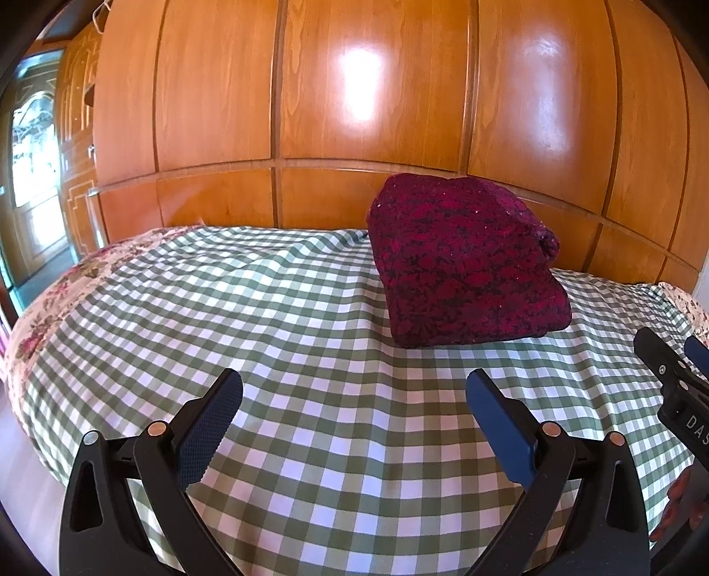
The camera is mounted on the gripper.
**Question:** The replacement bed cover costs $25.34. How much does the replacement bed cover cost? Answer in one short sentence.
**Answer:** The replacement bed cover costs $25.34.

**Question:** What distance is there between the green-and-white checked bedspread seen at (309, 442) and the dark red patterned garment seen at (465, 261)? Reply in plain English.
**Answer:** The distance is about 20.9 cm.

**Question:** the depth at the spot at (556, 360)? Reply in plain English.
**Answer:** Depth: 23.7 cm.

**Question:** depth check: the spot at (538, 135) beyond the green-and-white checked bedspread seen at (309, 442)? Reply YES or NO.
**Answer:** YES.

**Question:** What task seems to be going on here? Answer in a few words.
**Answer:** Folding or tidying fabric

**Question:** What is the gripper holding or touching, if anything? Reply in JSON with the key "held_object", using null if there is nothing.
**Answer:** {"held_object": null}

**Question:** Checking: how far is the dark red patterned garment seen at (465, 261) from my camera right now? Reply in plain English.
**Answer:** The dark red patterned garment seen at (465, 261) sits about 24.7 cm away.

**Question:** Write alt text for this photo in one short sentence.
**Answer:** A dark red patterned bundle of cloth sits on a checked bedspread in front of a glossy wooden headboard, seen past an open gripper.

